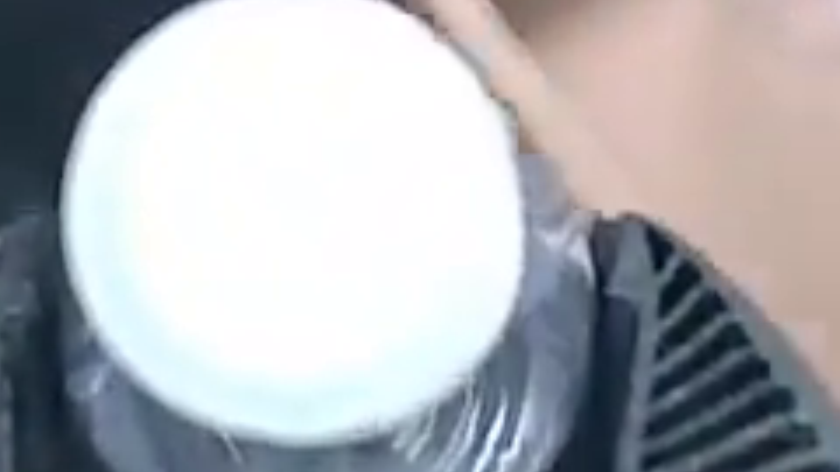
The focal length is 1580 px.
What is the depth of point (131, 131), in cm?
10.8
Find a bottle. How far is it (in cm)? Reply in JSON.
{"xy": [327, 277], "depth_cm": 10.1}
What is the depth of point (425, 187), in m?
0.102
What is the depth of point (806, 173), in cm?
26.5
